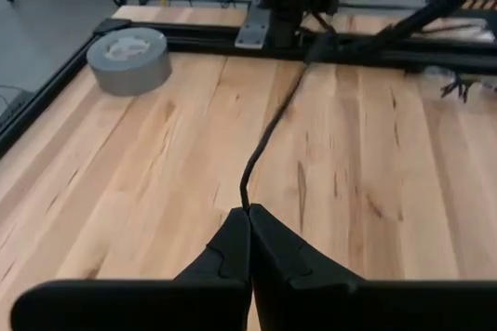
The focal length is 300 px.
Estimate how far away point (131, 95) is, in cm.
50.0
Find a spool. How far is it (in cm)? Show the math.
Pixel: (127, 55)
Endpoints: (93, 71), (167, 53)
Apparent span = √((167 - 93)² + (71 - 53)²) = 76 px
Actual span ≈ 12.1 cm
Depth = focal length × actual span / apparent span = 300 × 12.1 / 76 = 47.8 cm
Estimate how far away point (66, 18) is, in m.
2.347
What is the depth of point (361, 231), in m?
0.328
